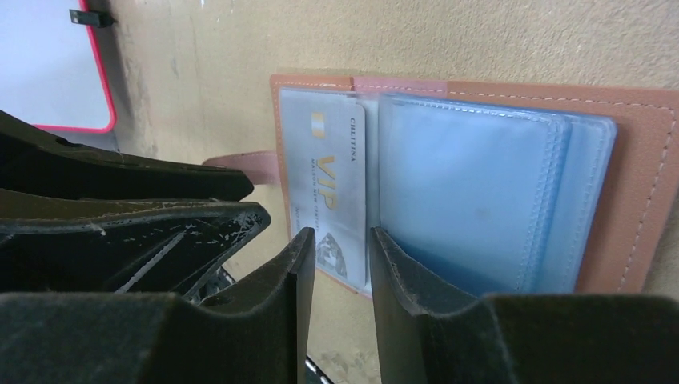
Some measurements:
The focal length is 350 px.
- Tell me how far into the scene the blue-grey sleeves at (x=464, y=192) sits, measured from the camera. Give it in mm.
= 110
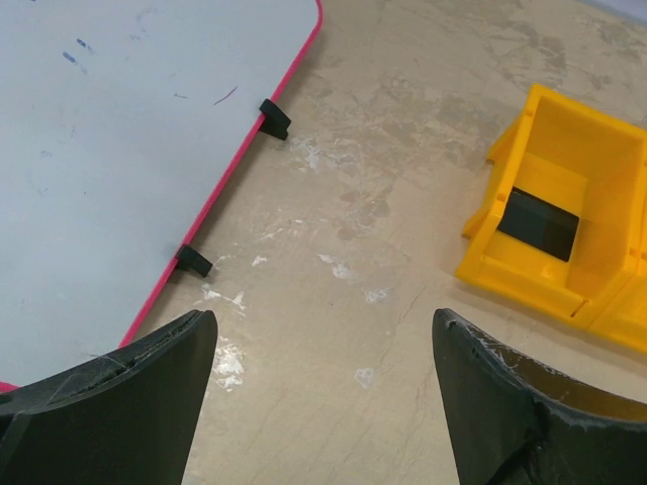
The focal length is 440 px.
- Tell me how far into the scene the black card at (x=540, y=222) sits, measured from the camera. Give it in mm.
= 411
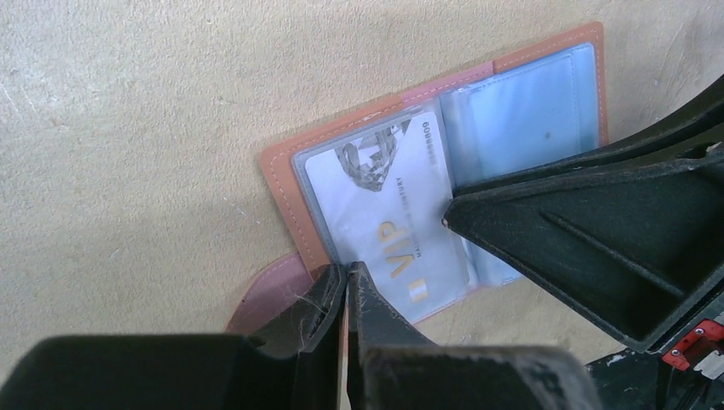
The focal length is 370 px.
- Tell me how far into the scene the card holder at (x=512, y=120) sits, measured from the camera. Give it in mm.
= 155
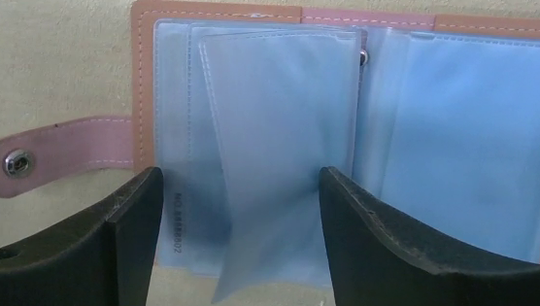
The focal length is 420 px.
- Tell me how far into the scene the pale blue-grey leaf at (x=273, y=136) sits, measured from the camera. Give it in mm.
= 149
